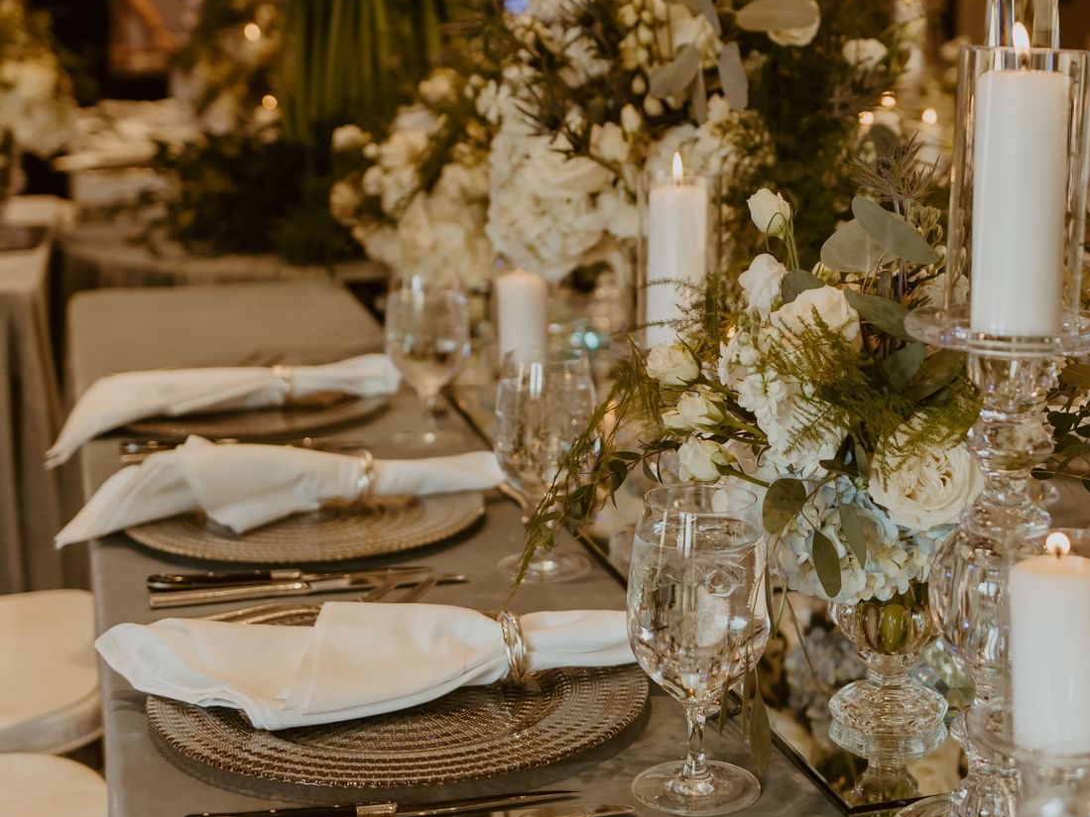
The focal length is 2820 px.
The wine glass at 697,628 has a width of eight centimetres.
The camera is separated from the woven gold charger plate at 410,735 by one hundred seventy-three centimetres.
Lengthwise, the wine glass at 697,628 comes in at around nineteen centimetres.
